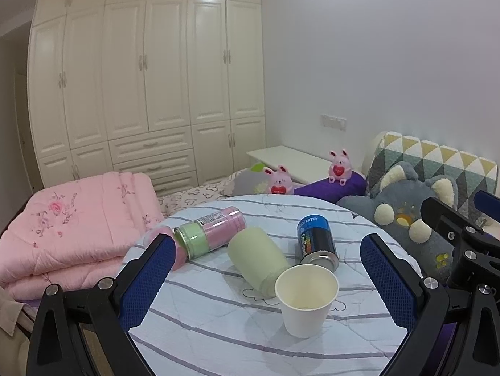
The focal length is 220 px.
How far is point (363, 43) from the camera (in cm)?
112.3
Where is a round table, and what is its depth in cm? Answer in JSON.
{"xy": [235, 361], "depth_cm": 19.5}
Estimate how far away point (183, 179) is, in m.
2.01
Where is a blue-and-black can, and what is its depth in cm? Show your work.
Pixel: (313, 237)
Edges: (299, 245), (334, 242)
Span in pixels = √((334 - 299)² + (245 - 242)²) = 35 px
Real span ≈ 5.7 cm
Distance = focal length · real span / span in pixels = 220 · 5.7 / 35 = 35.8 cm
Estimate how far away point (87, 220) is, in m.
0.74
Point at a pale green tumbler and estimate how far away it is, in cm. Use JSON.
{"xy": [259, 259], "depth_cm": 30.8}
